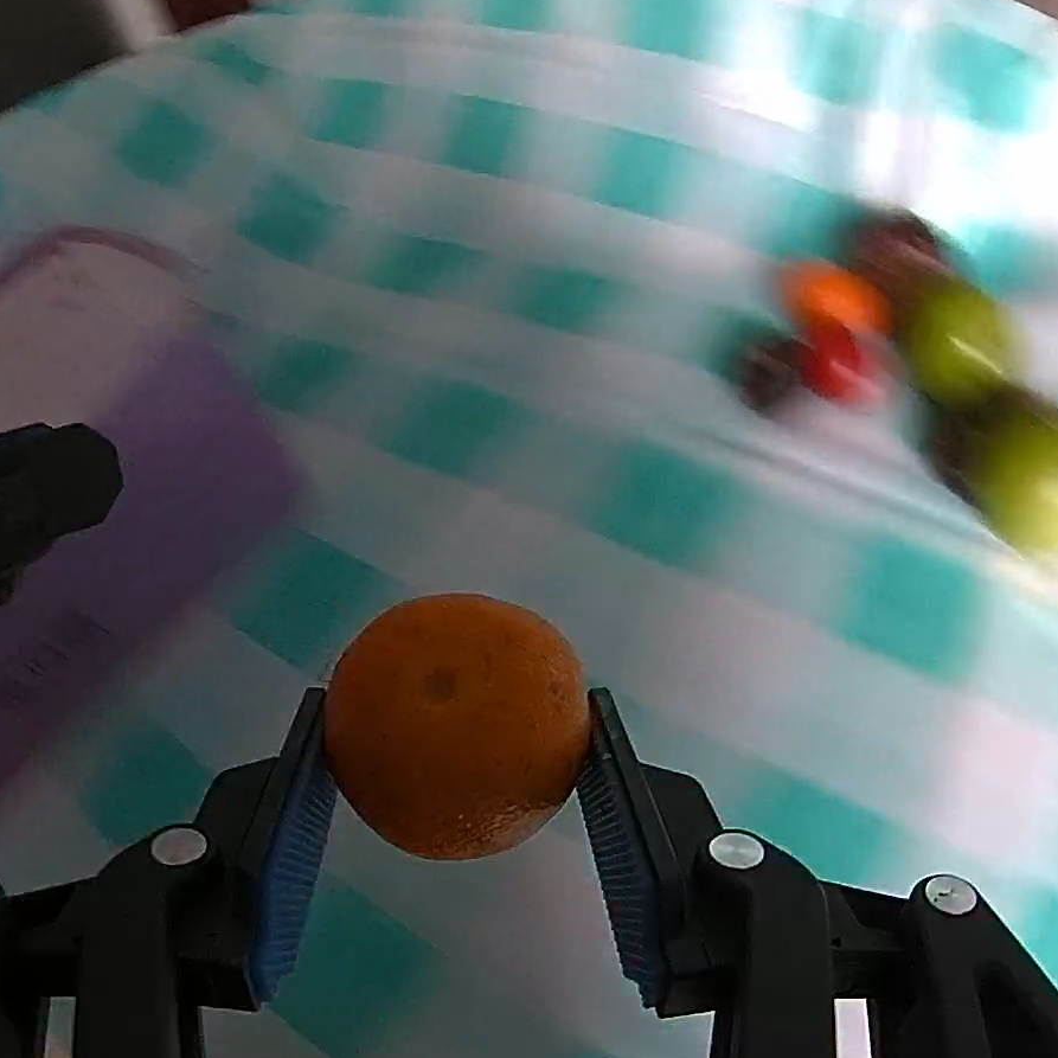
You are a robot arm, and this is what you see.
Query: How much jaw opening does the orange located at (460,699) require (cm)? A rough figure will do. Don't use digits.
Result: Four centimetres.
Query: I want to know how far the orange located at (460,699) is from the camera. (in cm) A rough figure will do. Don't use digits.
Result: Ten centimetres.
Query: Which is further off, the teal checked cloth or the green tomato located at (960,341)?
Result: The teal checked cloth.
